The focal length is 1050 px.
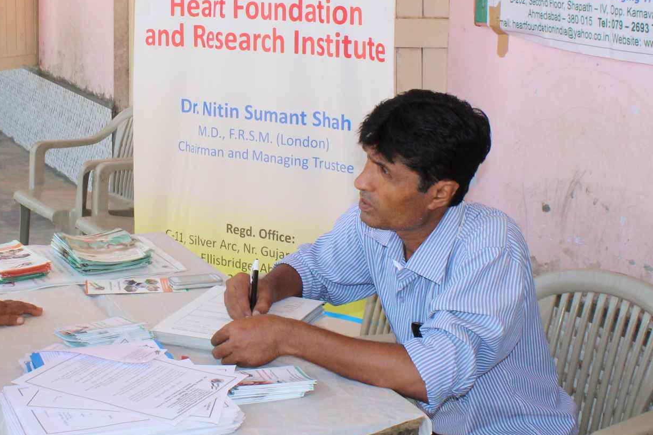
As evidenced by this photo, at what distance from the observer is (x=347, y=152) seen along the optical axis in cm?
316

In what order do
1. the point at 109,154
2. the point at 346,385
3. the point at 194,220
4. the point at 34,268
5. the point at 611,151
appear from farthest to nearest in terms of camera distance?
the point at 109,154 > the point at 194,220 > the point at 611,151 > the point at 34,268 > the point at 346,385

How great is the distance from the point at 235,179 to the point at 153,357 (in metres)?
1.47

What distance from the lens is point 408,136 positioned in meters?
2.11

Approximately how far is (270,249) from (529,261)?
137cm

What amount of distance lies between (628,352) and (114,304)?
1.19 meters

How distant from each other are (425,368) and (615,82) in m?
1.24

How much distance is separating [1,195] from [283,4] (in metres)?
4.34

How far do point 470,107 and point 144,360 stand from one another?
0.83 meters

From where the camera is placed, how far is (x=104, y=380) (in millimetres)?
1874

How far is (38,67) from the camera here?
333 inches

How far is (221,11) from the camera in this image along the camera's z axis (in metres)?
3.30

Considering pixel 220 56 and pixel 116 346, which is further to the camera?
pixel 220 56

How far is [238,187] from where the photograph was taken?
3.42 meters

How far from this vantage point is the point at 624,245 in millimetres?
2922

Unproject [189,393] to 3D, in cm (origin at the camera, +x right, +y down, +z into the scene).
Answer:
(-24, 31, 184)

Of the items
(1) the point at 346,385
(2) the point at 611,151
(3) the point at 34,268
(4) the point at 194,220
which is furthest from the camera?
(4) the point at 194,220

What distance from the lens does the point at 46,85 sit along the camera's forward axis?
26.2 feet

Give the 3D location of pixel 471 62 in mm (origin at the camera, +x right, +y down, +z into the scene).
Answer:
(459, -497, 3379)

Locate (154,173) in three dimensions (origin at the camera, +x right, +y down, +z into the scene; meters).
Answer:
(-0.59, -0.15, 3.58)

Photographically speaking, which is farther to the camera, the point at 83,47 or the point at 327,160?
the point at 83,47

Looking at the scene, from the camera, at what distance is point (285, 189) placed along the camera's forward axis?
3.31 meters
